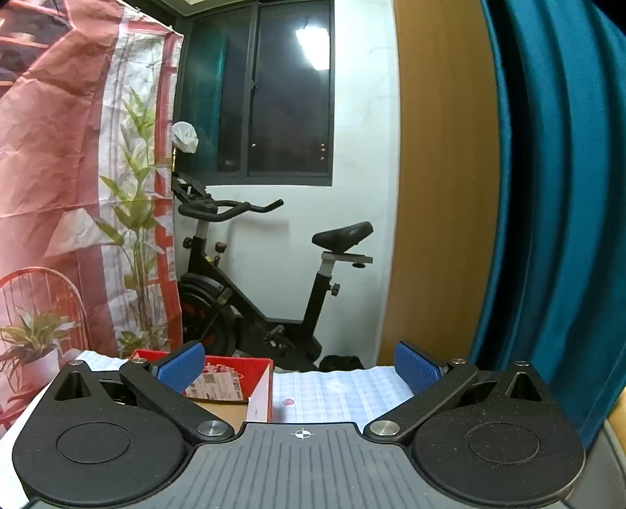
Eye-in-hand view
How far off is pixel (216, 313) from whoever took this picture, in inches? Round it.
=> The camera is 52 in from pixel (216, 313).
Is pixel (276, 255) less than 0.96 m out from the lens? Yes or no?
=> No
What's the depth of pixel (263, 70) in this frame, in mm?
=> Around 1410 mm.
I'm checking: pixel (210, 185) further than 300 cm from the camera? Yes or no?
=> No
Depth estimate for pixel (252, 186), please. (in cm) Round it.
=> The camera is 146 cm from pixel (252, 186).
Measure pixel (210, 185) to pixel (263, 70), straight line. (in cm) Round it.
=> roughly 77 cm
